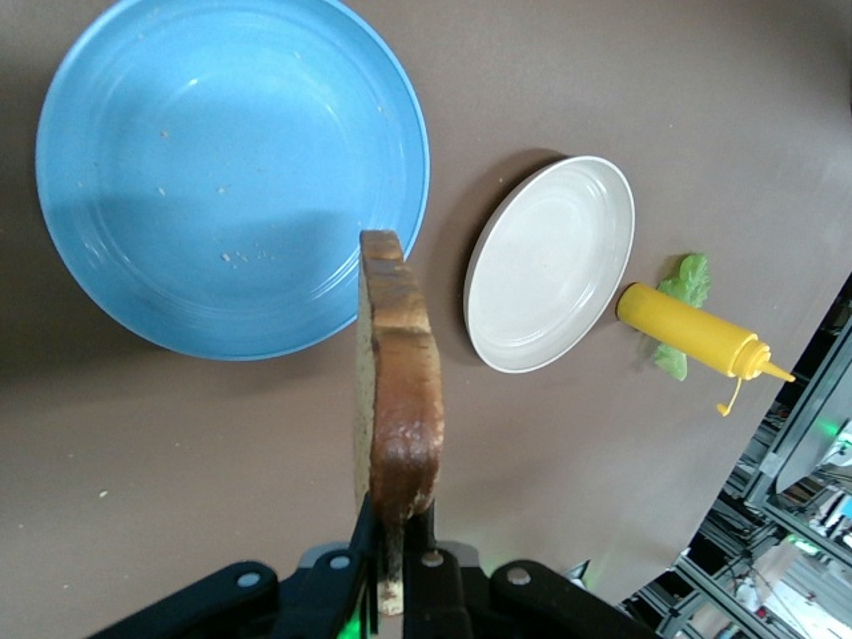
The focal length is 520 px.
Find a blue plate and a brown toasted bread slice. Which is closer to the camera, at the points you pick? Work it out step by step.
Blue plate: at (200, 173), depth ≈ 25.9 cm
Brown toasted bread slice: at (396, 398), depth ≈ 14.5 cm
Depths: 14.5 < 25.9
Answer: brown toasted bread slice
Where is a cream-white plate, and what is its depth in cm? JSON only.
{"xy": [549, 264], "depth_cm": 46.9}
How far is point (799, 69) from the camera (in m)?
0.59
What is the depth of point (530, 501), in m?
0.68
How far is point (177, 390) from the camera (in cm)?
31.5
